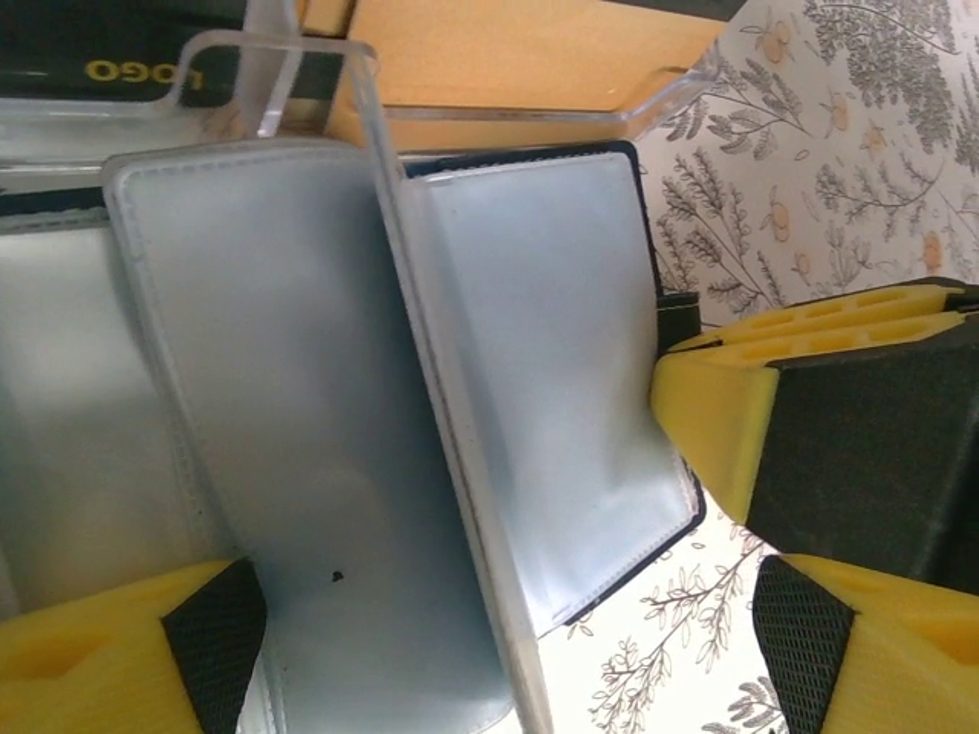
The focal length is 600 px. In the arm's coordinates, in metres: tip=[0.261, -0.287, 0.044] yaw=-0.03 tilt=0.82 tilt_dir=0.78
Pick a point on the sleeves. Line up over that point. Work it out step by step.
Sleeves: at (260, 398)
Going straight down, the gripper lands at: (451, 567)
Offset right in the picture ≈ -0.034 m
Offset up in the picture ≈ 0.029 m
Picture right, in the arm's axes = (cos(yaw), sin(yaw)) = (cos(-0.03), sin(-0.03)) = (1.000, -0.030)
Picture up, in the arm's axes = (-sin(yaw), cos(yaw)) = (0.030, 1.000)
Move = offset right × picture right + offset up × picture up = -0.034 × (1.000, -0.030) + 0.029 × (0.030, 1.000) = (-0.033, 0.030) m
Goal = tip + move = (0.261, -0.287) + (-0.033, 0.030) = (0.228, -0.257) m
Length of the move = √((-0.033)² + 0.030²) = 0.045 m
Already lined up (within 0.02 m)? 0.045 ≥ 0.02, so no
